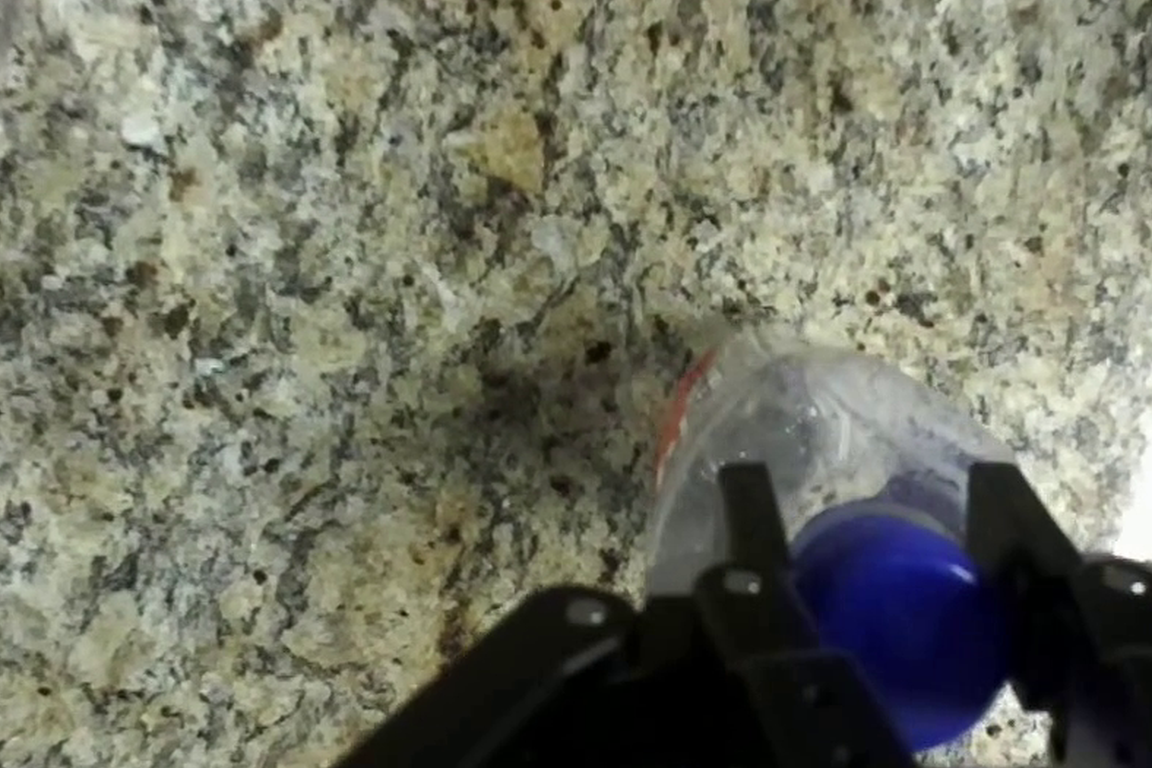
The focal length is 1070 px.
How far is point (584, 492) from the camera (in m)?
0.322
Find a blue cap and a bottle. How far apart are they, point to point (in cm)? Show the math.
Blue cap: at (902, 606), depth ≈ 14.1 cm
Bottle: at (791, 404), depth ≈ 19.1 cm
Gap across the image ≈ 3.0 cm
Depth gap = 19.1 - 14.1 = 5.0 cm
Straight-line distance = √(gap across the image² + depth gap²) = √(3.0² + 5.0²) = 5.8 cm
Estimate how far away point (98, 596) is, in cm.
31.9
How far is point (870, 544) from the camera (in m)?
0.144
